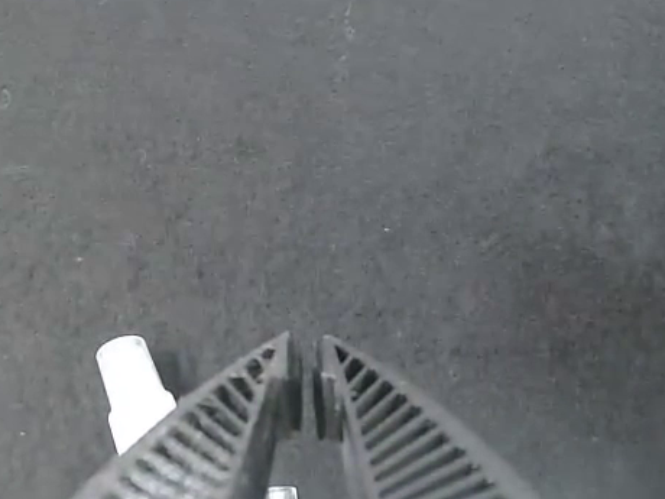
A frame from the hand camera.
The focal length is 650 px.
camera to the spot at pixel (485, 320) longer than camera to the spot at pixel (385, 42)? Write 1 for yes and 0 for no.
Answer:
0
camera to the spot at pixel (138, 414) distance pls
Use inches.
Answer:
about 8.6 inches
Which is further into the scene, the spot at pixel (245, 369) or the spot at pixel (279, 18)?
Answer:
the spot at pixel (279, 18)
